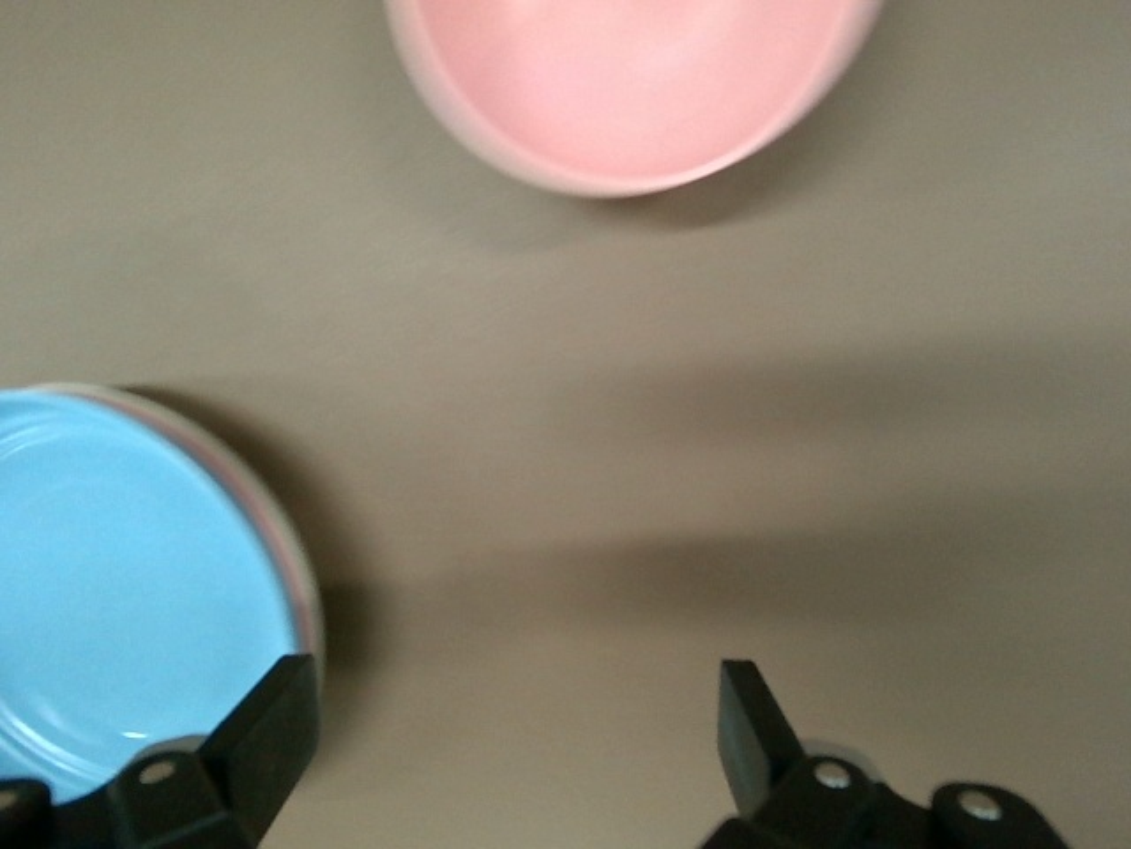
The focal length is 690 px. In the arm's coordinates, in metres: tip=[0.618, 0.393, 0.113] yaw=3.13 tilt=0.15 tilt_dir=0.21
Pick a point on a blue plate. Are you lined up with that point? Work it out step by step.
Blue plate: pixel (147, 614)
Where the gripper would land: (581, 532)
Gap right in the image ≈ -0.189 m
Gap up in the image ≈ -0.038 m
Image right, in the arm's axes = (cos(yaw), sin(yaw)) = (cos(3.13), sin(3.13)) = (-1.000, 0.012)
Image up, in the arm's axes = (-sin(yaw), cos(yaw)) = (-0.012, -1.000)
Move = gap right × image right + gap up × image up = -0.189 × (-1.000, 0.012) + (-0.038) × (-0.012, -1.000) = (0.189, 0.036) m
Goal = tip + move = (0.618, 0.393) + (0.189, 0.036) = (0.807, 0.429) m
Length of the move = √(0.189² + 0.036²) = 0.192 m
Lined up (within 0.02 m)? 0.192 ≥ 0.02, so no
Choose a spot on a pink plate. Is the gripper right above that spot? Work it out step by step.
Pink plate: pixel (587, 96)
Where the gripper would land: (581, 532)
Gap right in the image ≈ 0.007 m
Gap up in the image ≈ 0.162 m
Image right, in the arm's axes = (cos(yaw), sin(yaw)) = (cos(3.13), sin(3.13)) = (-1.000, 0.012)
Image up, in the arm's axes = (-sin(yaw), cos(yaw)) = (-0.012, -1.000)
Move = gap right × image right + gap up × image up = 0.007 × (-1.000, 0.012) + 0.162 × (-0.012, -1.000) = (-0.009, -0.162) m
Goal = tip + move = (0.618, 0.393) + (-0.009, -0.162) = (0.609, 0.231) m
Length of the move = √((-0.009)² + (-0.162)²) = 0.162 m
Lined up (within 0.02 m)? 0.162 ≥ 0.02, so no
